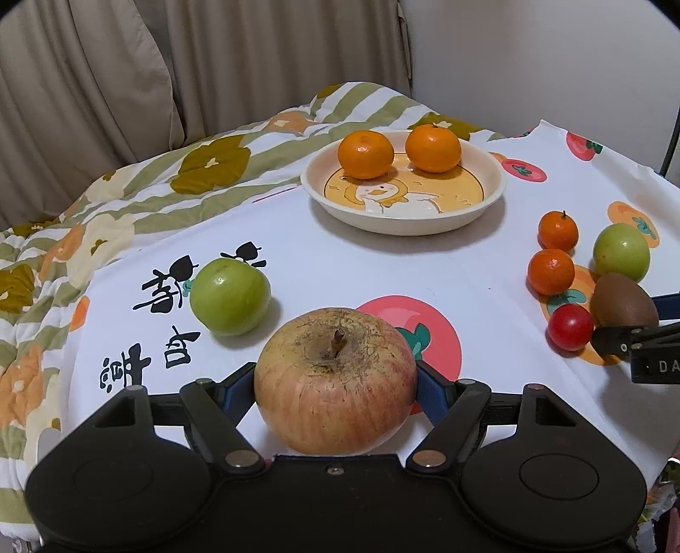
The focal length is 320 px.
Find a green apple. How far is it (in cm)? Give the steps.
Pixel: (230, 294)
Edge pixels: (211, 330), (246, 263)
Size in the image = √((246 - 211)² + (330 - 263)²) = 76 px
Actual size ≈ 4.8 cm
Depth = focal length × actual size / size in the image = 320 × 4.8 / 76 = 20.2 cm
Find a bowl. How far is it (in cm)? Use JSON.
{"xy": [409, 200], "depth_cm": 28.4}
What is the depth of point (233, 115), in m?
1.112
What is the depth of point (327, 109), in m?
1.022
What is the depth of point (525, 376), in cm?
16.3
